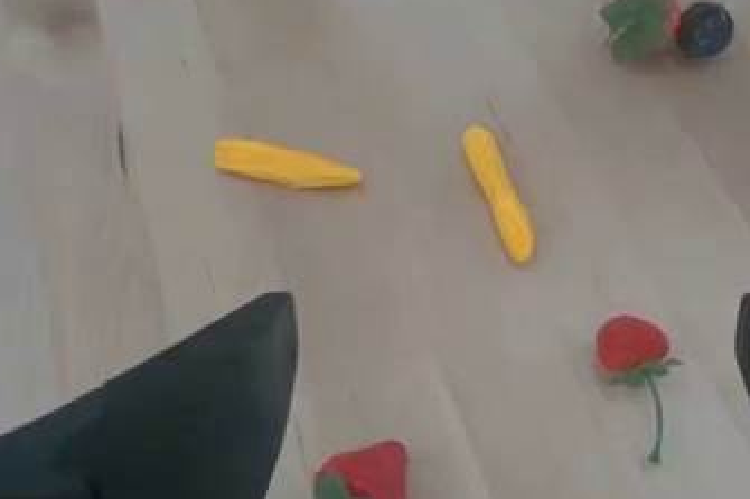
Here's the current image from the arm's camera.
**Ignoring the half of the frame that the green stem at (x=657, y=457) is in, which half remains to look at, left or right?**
left

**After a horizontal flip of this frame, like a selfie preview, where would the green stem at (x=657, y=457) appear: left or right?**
left

